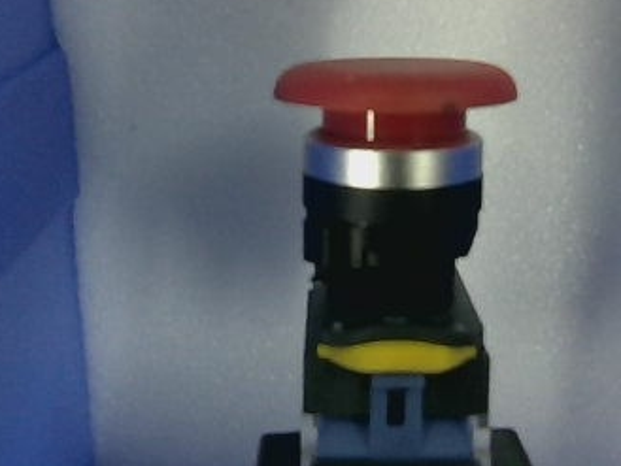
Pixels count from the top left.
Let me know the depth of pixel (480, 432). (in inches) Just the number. 5.5
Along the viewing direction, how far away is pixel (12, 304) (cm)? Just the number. 16.0
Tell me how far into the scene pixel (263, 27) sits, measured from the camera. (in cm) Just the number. 17.8
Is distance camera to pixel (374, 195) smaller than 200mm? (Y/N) Y
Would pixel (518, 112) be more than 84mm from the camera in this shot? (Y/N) Y
